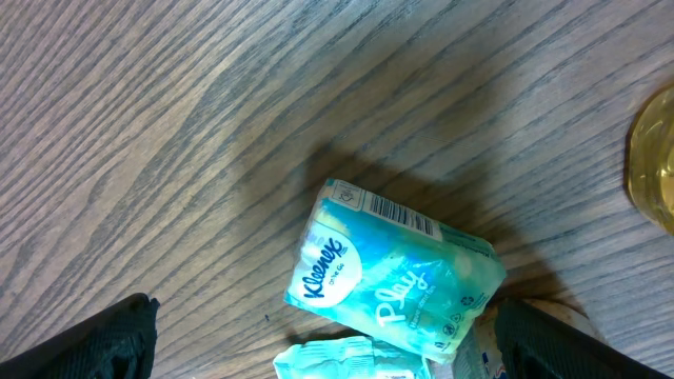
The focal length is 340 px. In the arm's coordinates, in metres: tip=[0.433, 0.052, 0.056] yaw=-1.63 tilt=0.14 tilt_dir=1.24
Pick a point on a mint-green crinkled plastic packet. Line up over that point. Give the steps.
Mint-green crinkled plastic packet: pixel (396, 275)
Going straight down, the gripper lands at: (344, 256)
Error right in the image ≈ 0.018 m
Error up in the image ≈ -0.004 m
Image right, in the arm's axes = (cos(yaw), sin(yaw)) = (cos(-1.63), sin(-1.63)) = (-0.059, -0.998)
Image up, in the arm's axes = (-sin(yaw), cos(yaw)) = (0.998, -0.059)
Move = error right · image right + error up · image up = 0.018 · (-0.059, -0.998) + (-0.004) · (0.998, -0.059) = (-0.005, -0.018) m
Target = tip + move = (0.433, 0.052) + (-0.005, -0.018) = (0.428, 0.034) m
Length of the move = √((-0.005)² + (-0.018)²) = 0.019 m
Lined up before moving (within 0.02 m)? 0.019 < 0.02, so yes
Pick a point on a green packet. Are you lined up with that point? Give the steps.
Green packet: pixel (359, 357)
Going straight down, the gripper lands at: (344, 256)
Error right in the image ≈ 0.006 m
Error up in the image ≈ -0.085 m
Image right, in the arm's axes = (cos(yaw), sin(yaw)) = (cos(-1.63), sin(-1.63)) = (-0.059, -0.998)
Image up, in the arm's axes = (-sin(yaw), cos(yaw)) = (0.998, -0.059)
Move = error right · image right + error up · image up = 0.006 · (-0.059, -0.998) + (-0.085) · (0.998, -0.059) = (-0.085, -0.001) m
Target = tip + move = (0.433, 0.052) + (-0.085, -0.001) = (0.348, 0.051) m
Length of the move = √((-0.085)² + (-0.001)²) = 0.085 m
Lined up (within 0.02 m)? 0.085 ≥ 0.02, so no
